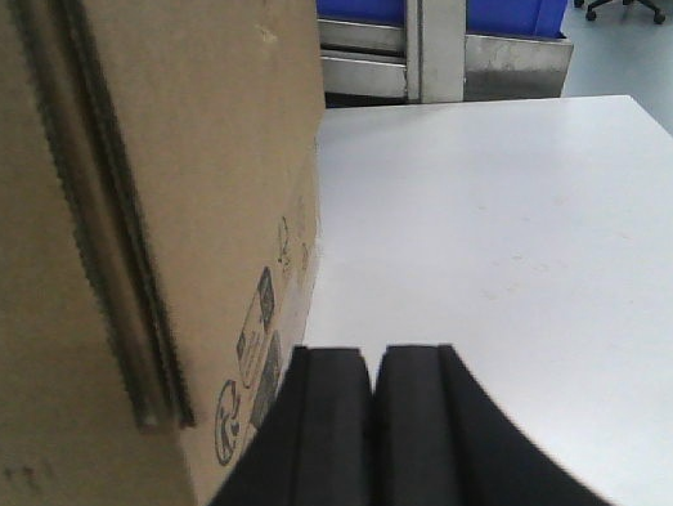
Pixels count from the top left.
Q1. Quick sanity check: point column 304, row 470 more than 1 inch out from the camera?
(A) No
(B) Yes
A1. B

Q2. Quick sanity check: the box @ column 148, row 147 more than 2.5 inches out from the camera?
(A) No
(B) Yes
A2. B

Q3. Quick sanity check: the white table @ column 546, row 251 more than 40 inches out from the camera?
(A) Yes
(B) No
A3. B

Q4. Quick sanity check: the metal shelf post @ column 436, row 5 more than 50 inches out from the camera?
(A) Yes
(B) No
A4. B

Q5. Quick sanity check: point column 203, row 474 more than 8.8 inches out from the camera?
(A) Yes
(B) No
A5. B

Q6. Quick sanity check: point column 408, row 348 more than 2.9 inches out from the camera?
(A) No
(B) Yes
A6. B

